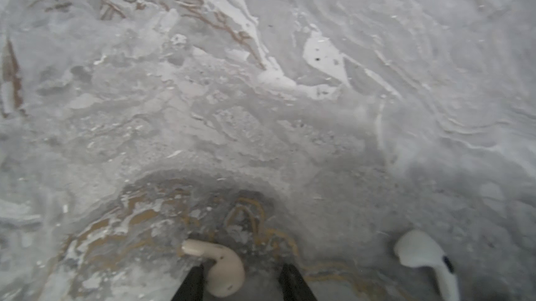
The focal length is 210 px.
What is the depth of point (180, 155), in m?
0.11
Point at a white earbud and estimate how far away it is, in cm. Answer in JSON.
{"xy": [423, 256], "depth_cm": 8.9}
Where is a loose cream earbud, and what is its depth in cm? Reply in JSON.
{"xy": [224, 272], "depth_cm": 9.1}
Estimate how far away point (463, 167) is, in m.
0.11
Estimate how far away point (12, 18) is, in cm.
13.2
